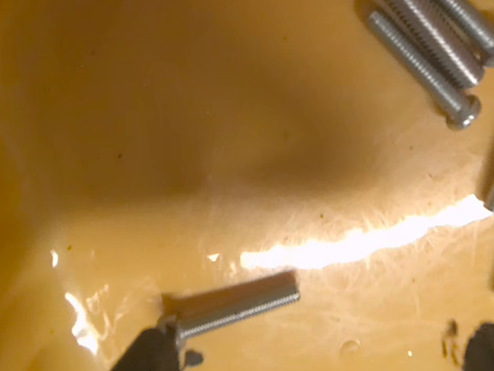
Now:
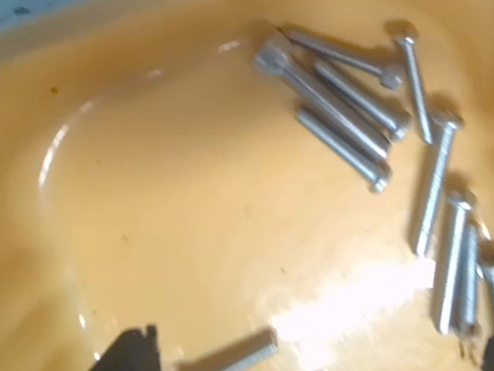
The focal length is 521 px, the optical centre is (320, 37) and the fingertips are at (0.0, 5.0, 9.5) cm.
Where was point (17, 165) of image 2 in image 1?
out of view
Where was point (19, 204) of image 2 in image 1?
out of view
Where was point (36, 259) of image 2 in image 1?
out of view
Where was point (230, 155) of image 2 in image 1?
[273, 59]
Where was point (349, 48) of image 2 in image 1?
out of view
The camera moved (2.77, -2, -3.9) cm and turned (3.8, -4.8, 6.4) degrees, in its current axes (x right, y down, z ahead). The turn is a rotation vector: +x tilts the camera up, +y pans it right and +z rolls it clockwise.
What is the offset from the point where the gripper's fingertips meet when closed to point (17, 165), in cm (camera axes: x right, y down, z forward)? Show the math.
In image 1: out of view, so can't triangulate
Depth ≈ 15.1 cm
Right of the camera ≈ -8.8 cm
Down from the camera ≈ 3.4 cm
Offset = (right, down, depth) − fingertips = (-8.8, 3.4, 15.1) − (0.0, 5.0, 9.5) = (-8.8, -1.6, 5.6) cm
Would the fingertips close on that exact spot? no
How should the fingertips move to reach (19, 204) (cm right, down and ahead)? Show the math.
In image 1: out of view, so can't triangulate
Depth ≈ 15.3 cm
Right of the camera ≈ -8.8 cm
Down from the camera ≈ 4.5 cm
Offset = (right, down, depth) − fingertips = (-8.8, 4.5, 15.3) − (0.0, 5.0, 9.5) = (-8.8, -0.5, 5.8) cm
Would the fingertips close on that exact spot? no
